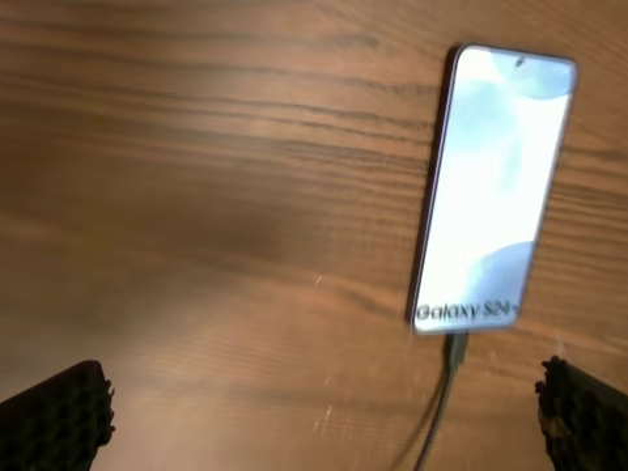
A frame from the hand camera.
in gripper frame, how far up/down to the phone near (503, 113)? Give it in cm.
3.3cm up.
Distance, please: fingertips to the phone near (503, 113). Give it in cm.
18.7cm.
